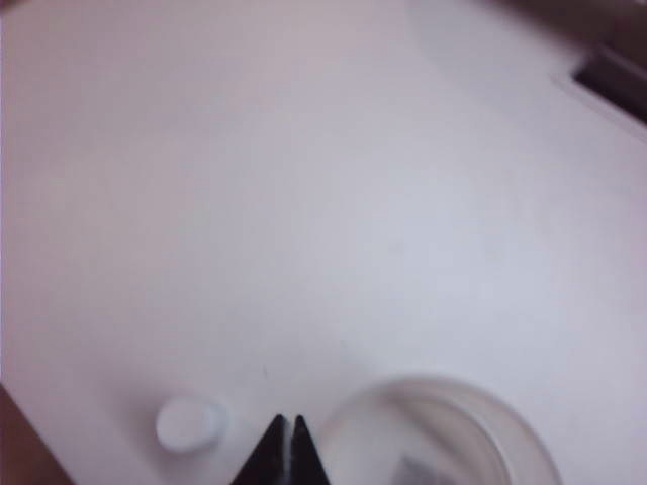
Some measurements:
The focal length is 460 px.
Would you mind estimating how wide the bottle @ (189, 424) is? Tell me briefly.
Answer: It measures about 5.4 centimetres.
Could you tell me how far apart the round box @ (445, 434) and the bottle @ (189, 424) really are? Tell me briefly.
Answer: It comes to 19.0 centimetres.
